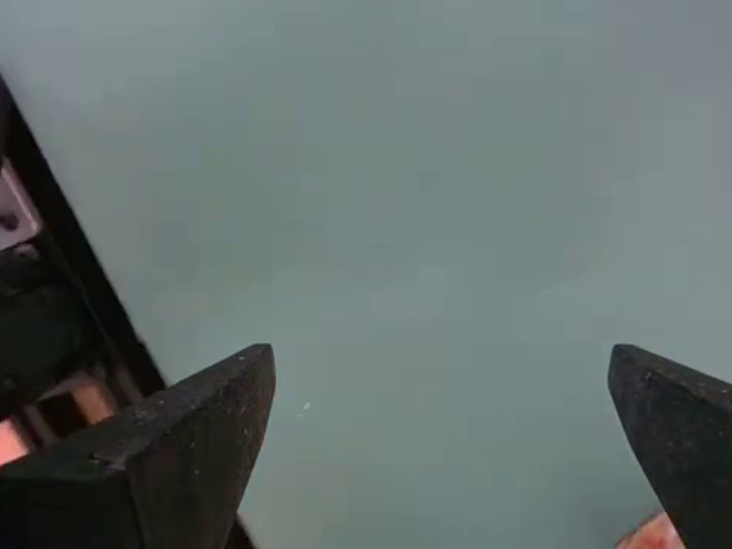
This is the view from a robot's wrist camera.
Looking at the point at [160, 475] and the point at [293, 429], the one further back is the point at [293, 429].
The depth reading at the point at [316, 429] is 253 millimeters.
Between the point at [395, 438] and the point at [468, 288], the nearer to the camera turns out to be the point at [468, 288].
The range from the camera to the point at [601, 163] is 188 millimeters.
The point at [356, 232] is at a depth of 214 millimeters.
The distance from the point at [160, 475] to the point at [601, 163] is 184 millimeters.
